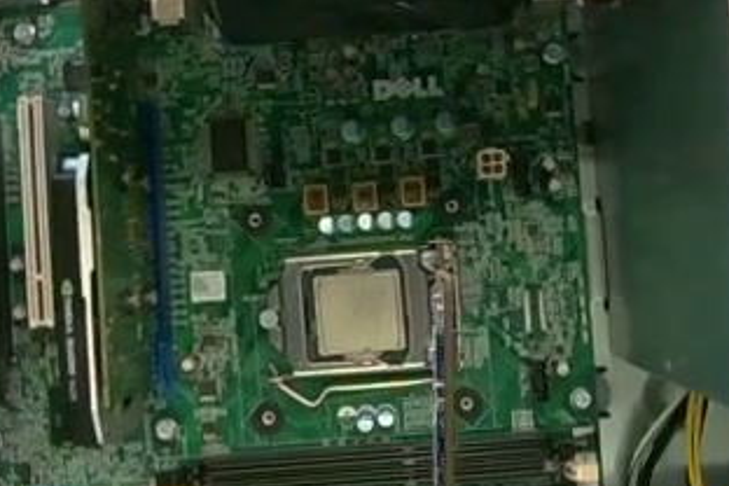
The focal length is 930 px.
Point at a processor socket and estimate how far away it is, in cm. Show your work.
Position in the image: (356, 309)
Edge pixels: (352, 253), (357, 369)
Span in the image = √((357 - 352)² + (369 - 253)²) = 116 px
Real span ≈ 4.3 cm
Depth = focal length × real span / span in the image = 930 × 4.3 / 116 = 34.5 cm
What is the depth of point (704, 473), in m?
0.358
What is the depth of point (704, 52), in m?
0.234
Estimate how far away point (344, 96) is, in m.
0.356
